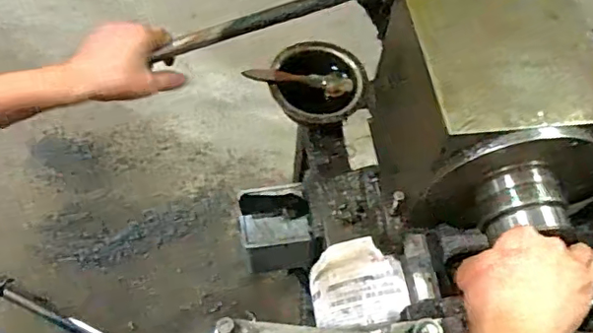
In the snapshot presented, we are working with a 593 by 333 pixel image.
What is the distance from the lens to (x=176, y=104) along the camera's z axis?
5.576 ft

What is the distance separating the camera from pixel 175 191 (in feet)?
5.033

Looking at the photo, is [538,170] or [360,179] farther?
[360,179]

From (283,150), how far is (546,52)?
1166 millimetres

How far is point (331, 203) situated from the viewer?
735 millimetres

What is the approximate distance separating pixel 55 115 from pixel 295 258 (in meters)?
1.037

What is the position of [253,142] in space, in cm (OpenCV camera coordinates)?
(-12.6, -7.1, 162.9)

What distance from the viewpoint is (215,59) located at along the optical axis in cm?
173.9

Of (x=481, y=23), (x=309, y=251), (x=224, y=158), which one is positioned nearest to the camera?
(x=481, y=23)

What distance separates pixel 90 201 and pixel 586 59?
133.4 cm

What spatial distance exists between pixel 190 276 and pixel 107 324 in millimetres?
232

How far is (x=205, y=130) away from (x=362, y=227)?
1023mm

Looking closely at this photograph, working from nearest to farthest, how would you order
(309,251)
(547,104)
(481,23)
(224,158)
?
(547,104), (481,23), (309,251), (224,158)

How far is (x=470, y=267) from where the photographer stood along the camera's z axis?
1.320 feet

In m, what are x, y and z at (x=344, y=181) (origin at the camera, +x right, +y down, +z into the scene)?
(0.064, 0.021, 0.748)

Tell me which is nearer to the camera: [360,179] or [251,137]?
[360,179]

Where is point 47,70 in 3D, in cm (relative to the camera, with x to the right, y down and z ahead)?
(-22.0, -8.5, 49.1)

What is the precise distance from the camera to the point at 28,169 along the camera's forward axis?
155.6 cm

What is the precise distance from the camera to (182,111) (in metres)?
1.679

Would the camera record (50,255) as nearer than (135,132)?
Yes

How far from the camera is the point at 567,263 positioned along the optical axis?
0.388 m

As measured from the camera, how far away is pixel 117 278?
4.642 ft

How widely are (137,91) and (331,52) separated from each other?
1.082 feet
